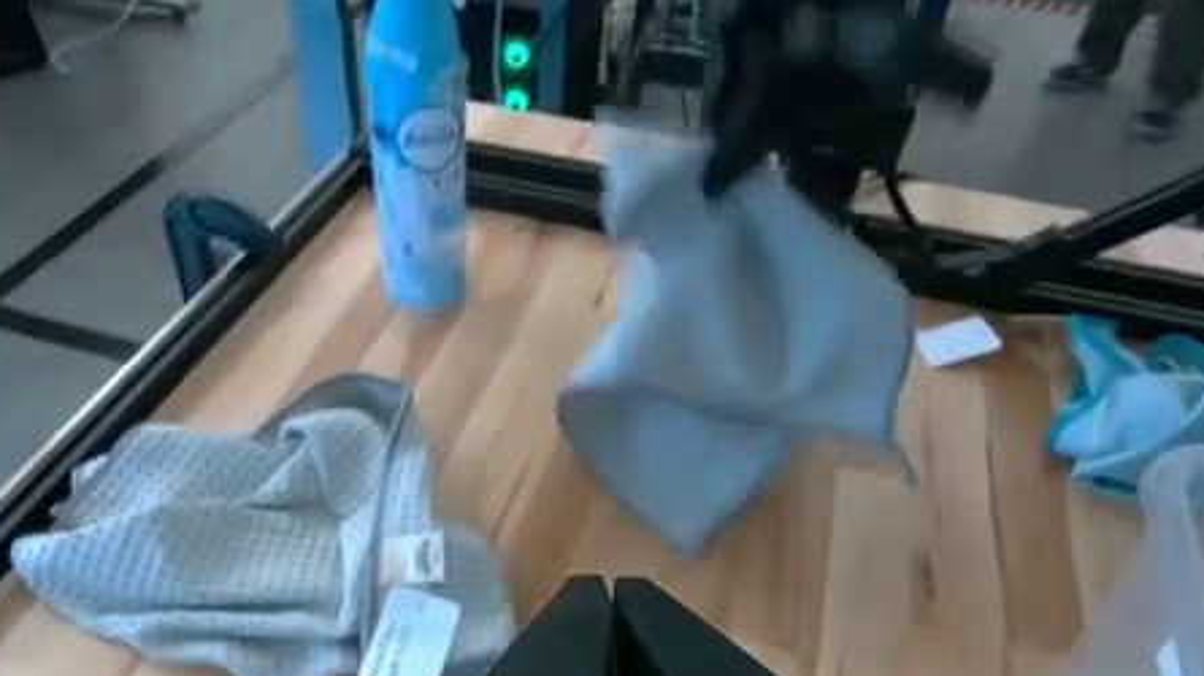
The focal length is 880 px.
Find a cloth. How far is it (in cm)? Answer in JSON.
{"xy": [201, 558], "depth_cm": 42.9}
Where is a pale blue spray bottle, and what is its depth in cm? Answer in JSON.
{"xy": [412, 58], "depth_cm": 49.6}
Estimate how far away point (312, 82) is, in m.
1.717
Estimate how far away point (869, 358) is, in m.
0.411
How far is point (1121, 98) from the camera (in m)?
2.913
